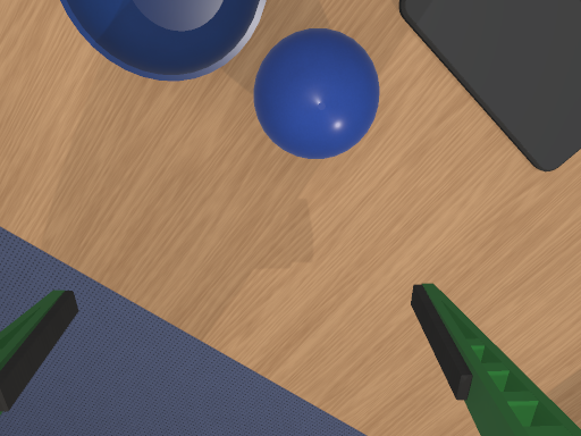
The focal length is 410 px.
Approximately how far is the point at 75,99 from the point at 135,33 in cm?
5.9

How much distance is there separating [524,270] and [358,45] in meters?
0.215

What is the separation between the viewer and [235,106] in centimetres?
25.5

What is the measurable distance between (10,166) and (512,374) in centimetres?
29.8

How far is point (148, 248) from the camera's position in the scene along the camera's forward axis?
29.3 cm

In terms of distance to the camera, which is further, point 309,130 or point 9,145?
point 9,145

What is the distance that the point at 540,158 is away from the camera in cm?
26.4

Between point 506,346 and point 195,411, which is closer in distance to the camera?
point 506,346

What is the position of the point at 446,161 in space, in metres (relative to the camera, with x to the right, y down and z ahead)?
(0.103, -0.037, 0.272)

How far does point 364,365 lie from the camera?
0.341 meters

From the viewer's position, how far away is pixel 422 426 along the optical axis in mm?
372

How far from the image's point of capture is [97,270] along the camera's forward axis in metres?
0.300

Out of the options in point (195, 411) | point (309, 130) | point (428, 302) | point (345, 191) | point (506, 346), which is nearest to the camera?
point (428, 302)

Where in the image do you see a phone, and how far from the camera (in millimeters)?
(513,66), 241 millimeters

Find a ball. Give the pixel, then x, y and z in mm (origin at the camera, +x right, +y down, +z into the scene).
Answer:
(317,93), at (12, -57, 189)

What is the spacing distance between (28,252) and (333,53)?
133.6 cm

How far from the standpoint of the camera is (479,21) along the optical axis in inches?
9.09

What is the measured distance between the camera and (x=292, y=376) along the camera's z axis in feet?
1.131

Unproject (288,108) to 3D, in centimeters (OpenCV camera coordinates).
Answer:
(-0.1, -5.1, 19.4)
